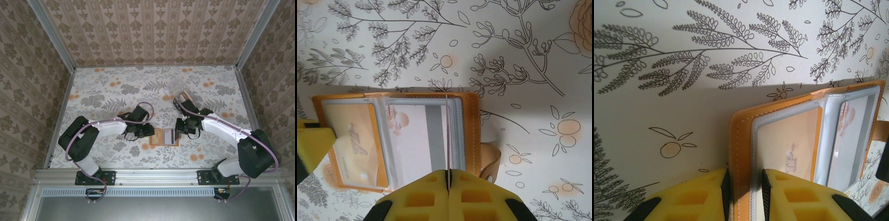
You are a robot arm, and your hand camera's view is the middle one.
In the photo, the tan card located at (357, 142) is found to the left of the gripper.
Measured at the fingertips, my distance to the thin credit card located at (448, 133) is 4.8 centimetres.
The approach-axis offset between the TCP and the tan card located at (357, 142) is 7.5 centimetres.
